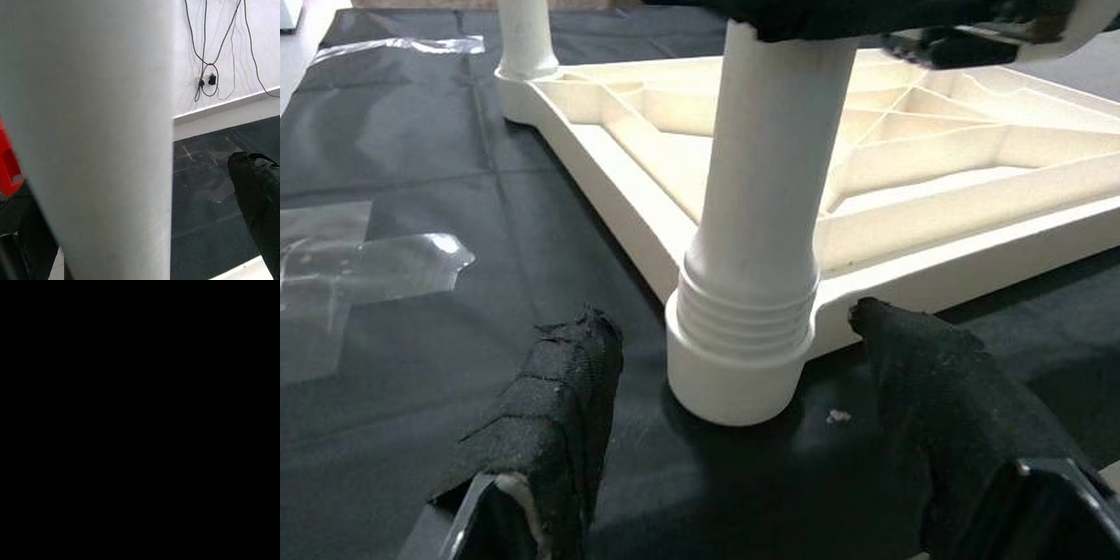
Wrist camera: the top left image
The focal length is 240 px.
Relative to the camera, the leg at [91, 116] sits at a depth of 0.048 meters.
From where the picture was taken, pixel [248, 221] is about 0.080 meters away.
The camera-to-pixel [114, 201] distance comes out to 0.060 meters.
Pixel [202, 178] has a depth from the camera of 0.324 meters.
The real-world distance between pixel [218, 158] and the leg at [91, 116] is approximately 0.337 meters.
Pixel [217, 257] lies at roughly 0.233 meters from the camera.
